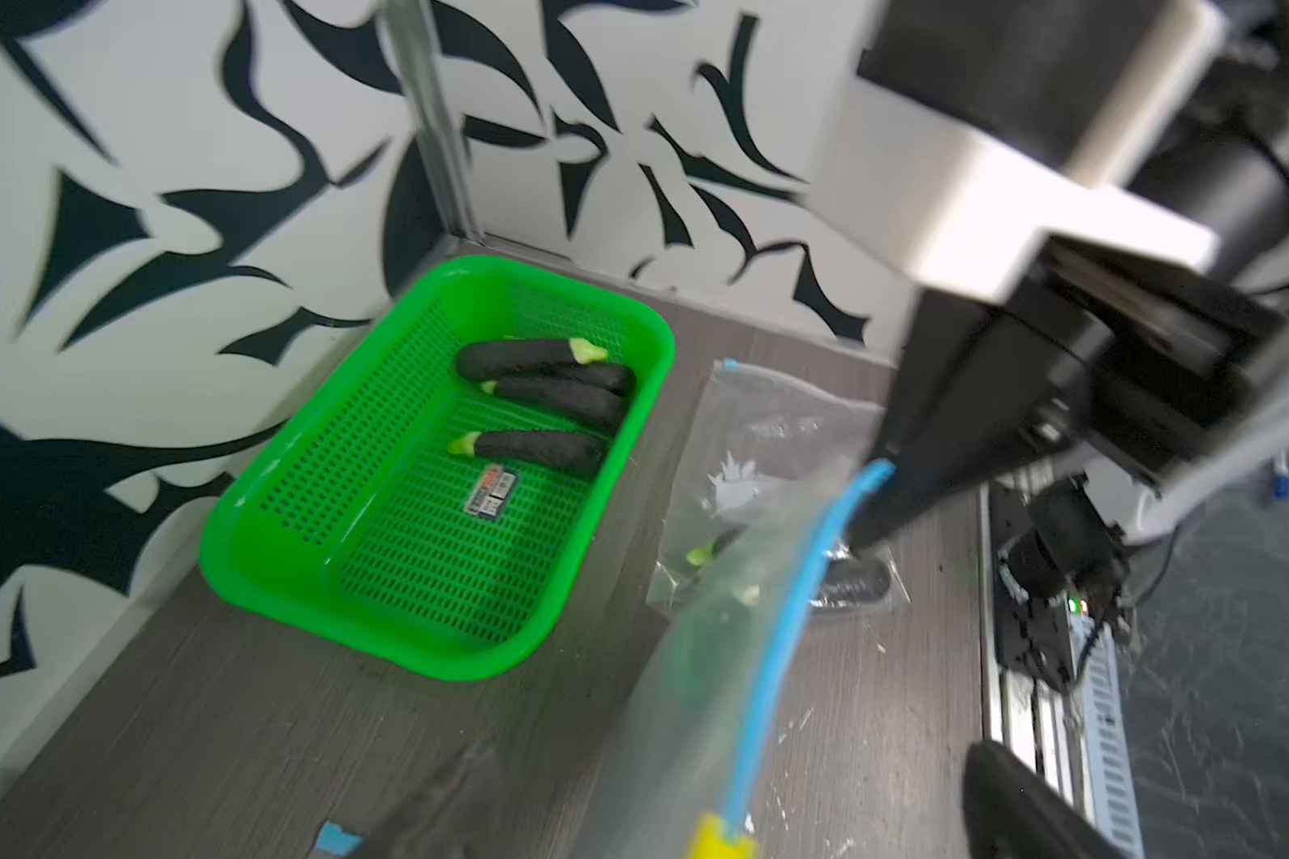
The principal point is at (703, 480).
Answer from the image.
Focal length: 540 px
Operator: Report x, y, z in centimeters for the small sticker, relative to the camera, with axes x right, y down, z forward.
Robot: [-22.1, 2.1, 52.8]
